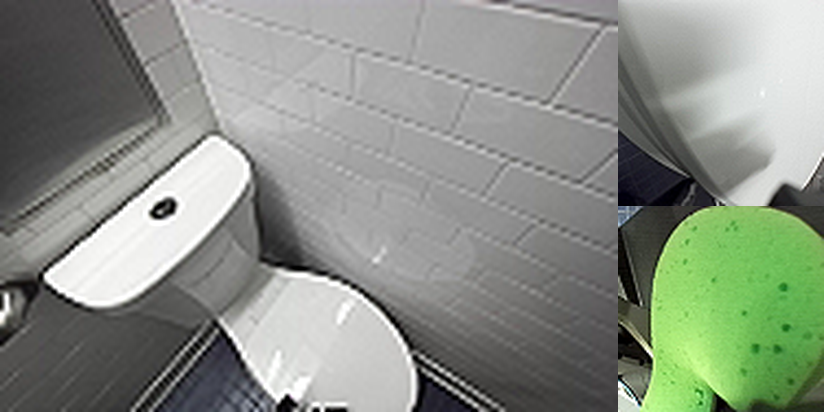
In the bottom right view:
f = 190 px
Looking at this photo, what's the depth of pixel [647, 275]? Tell me briefly.
=> Somewhere near 41.9 centimeters.
Estimate the distance from the camera to pixel [643, 248]. Tell me briefly.
=> 41.1 centimeters, roughly.
Check if pixel [649, 262] is closer to camera than pixel [630, 347].
=> no
